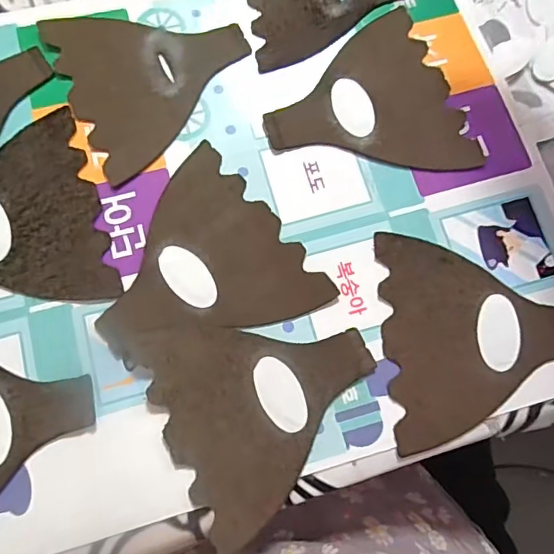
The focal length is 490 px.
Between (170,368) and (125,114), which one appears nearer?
(170,368)

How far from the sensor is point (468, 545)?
0.417 meters

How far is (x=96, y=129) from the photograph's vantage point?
14.31 inches

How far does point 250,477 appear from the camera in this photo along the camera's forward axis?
0.315 metres

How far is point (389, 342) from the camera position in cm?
34.2

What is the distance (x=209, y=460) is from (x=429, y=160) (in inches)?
10.29

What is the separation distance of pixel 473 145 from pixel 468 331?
0.139 m

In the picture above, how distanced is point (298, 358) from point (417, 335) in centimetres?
8.4

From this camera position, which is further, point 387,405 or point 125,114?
point 125,114

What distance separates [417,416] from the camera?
1.081ft

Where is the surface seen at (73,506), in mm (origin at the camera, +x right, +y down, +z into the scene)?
(-127, 143, 307)

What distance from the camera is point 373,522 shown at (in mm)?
385

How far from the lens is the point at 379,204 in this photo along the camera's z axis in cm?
36.0

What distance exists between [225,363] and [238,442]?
0.164 ft

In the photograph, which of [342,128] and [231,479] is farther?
[342,128]

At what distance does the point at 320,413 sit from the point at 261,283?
9.5 cm

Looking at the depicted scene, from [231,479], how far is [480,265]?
0.731 ft

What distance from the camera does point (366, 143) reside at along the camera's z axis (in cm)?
36.9

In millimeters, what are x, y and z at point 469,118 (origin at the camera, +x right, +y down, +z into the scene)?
(145, -120, 375)

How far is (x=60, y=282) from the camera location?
336 millimetres

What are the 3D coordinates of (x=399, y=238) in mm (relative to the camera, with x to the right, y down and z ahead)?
(87, -28, 355)
